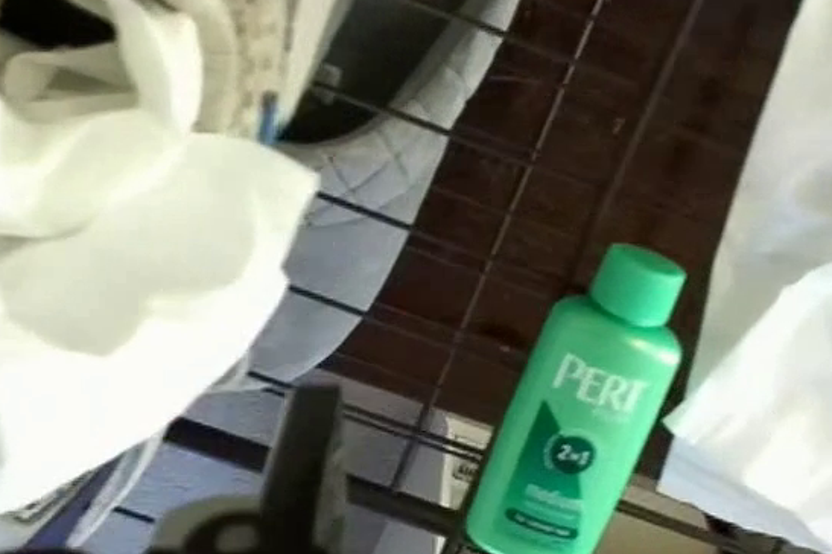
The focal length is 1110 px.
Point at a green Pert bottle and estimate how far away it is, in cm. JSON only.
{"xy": [589, 397], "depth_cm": 30.9}
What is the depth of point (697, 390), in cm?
32.3
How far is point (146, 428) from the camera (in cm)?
20.4
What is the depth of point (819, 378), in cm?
32.3
